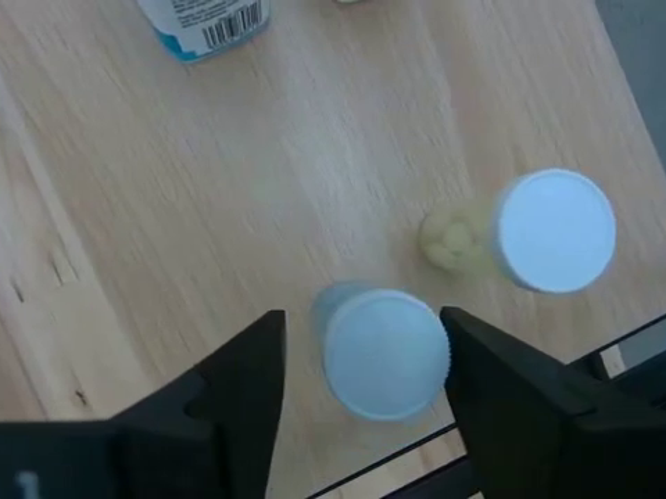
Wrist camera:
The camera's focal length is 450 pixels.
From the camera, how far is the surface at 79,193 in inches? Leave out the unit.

5.6

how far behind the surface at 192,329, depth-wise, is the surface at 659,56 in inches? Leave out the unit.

39.3

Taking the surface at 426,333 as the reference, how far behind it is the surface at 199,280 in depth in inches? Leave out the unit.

2.2

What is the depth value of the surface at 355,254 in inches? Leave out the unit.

6.0

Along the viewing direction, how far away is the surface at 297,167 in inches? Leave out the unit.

5.9

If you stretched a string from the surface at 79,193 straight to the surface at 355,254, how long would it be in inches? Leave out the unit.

3.6

